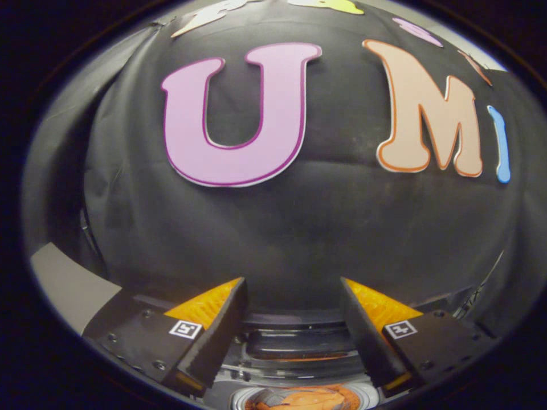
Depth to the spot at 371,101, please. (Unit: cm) Around 20.4 cm.
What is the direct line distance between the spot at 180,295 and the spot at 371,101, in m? Around 0.651 m.
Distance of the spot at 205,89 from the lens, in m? Around 0.251 m.
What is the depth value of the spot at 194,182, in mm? Around 317 mm.
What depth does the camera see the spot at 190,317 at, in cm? Around 8.1 cm.
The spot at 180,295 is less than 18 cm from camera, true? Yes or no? No.
